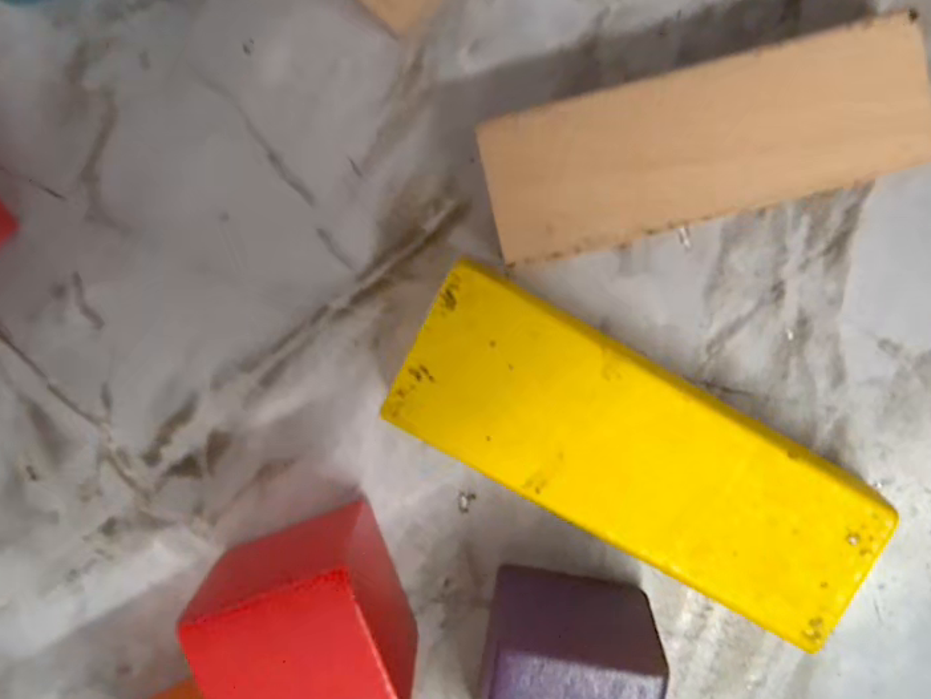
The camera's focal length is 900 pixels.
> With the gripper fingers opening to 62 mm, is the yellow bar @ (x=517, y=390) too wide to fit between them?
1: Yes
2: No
2: No
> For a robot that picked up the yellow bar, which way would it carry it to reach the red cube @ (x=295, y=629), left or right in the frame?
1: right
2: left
2: left
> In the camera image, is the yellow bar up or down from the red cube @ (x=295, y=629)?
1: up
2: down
1: up
